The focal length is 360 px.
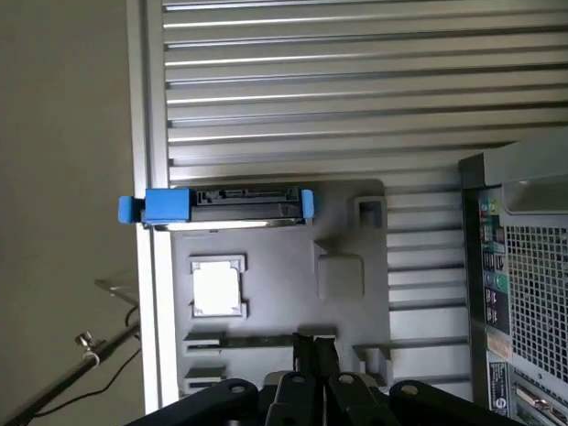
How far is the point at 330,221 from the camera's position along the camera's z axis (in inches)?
14.39

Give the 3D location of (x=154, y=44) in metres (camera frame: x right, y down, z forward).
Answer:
(-0.135, -0.175, 0.372)

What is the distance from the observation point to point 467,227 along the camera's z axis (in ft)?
1.163

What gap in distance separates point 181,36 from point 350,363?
0.375 m

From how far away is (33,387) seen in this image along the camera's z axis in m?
1.212

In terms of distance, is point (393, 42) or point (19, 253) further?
point (19, 253)

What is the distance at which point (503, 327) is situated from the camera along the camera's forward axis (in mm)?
324

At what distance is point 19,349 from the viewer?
121.1 cm

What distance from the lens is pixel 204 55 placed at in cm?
37.2

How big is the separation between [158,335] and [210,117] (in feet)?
0.756

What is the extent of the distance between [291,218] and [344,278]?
52 mm

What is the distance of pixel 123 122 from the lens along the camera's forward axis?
1215 millimetres

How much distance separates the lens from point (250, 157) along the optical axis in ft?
1.224

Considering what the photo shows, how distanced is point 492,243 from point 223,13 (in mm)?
352

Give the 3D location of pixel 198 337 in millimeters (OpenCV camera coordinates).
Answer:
(-82, 119, 343)

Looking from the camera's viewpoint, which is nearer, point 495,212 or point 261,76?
point 495,212

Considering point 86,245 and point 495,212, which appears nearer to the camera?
point 495,212
